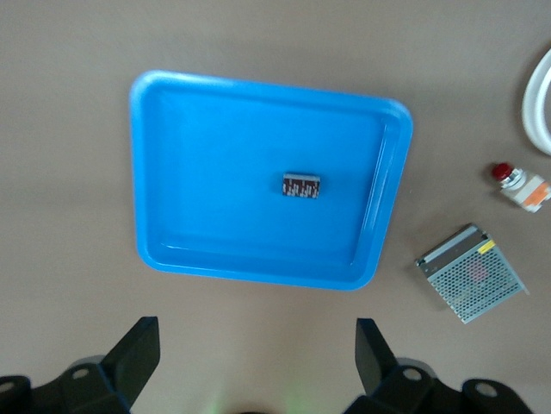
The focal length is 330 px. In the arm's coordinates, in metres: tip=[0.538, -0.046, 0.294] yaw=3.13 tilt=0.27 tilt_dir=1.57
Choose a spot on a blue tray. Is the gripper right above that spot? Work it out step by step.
Blue tray: pixel (250, 228)
Where the gripper would land: (268, 178)
Gap right in the image ≈ -0.029 m
Gap up in the image ≈ -0.074 m
Image right, in the arm's axes = (cos(yaw), sin(yaw)) = (cos(3.13), sin(3.13)) = (-1.000, 0.012)
Image up, in the arm's axes = (-sin(yaw), cos(yaw)) = (-0.012, -1.000)
Move = gap right × image right + gap up × image up = -0.029 × (-1.000, 0.012) + (-0.074) × (-0.012, -1.000) = (0.030, 0.074) m
Goal = tip + move = (0.538, -0.046) + (0.030, 0.074) = (0.568, 0.028) m
Length of the move = √(0.030² + 0.074²) = 0.080 m
Lined up (within 0.02 m)? 0.080 ≥ 0.02, so no
